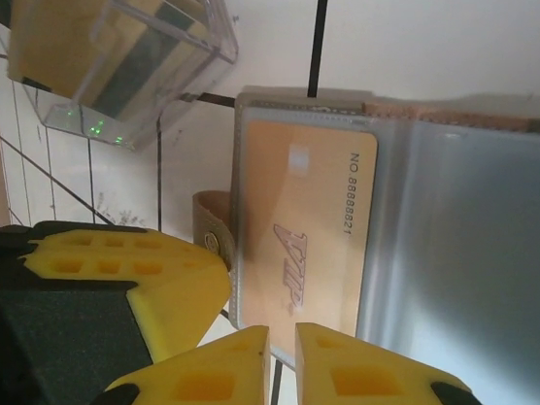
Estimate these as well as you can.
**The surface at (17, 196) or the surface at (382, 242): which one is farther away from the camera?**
the surface at (17, 196)

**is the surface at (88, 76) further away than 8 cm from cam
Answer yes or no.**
yes

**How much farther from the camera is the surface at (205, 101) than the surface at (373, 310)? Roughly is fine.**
5 cm

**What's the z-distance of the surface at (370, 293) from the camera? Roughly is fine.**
11 cm

